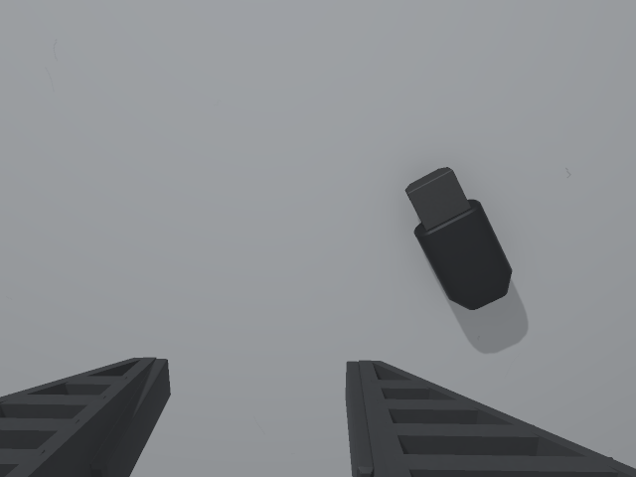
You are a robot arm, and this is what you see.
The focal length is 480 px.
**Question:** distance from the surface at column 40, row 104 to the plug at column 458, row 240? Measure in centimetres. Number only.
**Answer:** 12.3

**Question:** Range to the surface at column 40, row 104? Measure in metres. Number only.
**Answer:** 0.135

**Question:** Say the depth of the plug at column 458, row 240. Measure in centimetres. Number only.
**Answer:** 13.4

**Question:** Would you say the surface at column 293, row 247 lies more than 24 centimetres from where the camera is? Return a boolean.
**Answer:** false

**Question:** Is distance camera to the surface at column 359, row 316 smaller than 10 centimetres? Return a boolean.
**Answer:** false

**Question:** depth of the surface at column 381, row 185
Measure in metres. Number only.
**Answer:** 0.140

